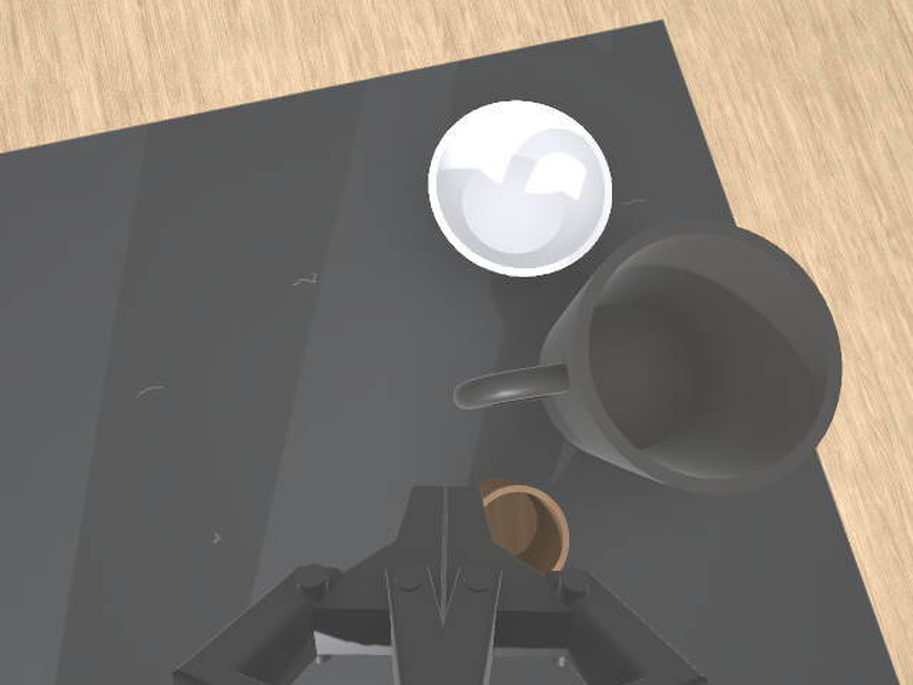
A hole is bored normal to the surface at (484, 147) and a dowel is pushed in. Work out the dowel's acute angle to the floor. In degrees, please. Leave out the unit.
42
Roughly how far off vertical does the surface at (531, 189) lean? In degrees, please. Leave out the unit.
90
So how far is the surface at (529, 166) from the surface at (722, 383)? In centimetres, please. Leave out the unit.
13.0
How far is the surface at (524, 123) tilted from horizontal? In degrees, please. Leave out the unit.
60
